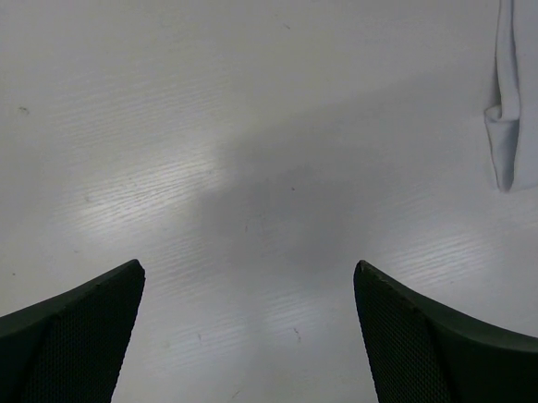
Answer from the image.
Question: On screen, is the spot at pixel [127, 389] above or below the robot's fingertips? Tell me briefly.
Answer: In the shot, the spot at pixel [127, 389] is below the robot's fingertips.

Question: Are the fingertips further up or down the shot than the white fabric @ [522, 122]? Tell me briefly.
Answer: The fingertips are further down in the shot.

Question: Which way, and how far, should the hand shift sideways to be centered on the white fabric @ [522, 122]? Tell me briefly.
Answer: Approximately 22.4 centimetres right.

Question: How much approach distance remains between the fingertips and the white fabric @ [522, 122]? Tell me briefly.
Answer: 17.8 centimetres from the fingertips.

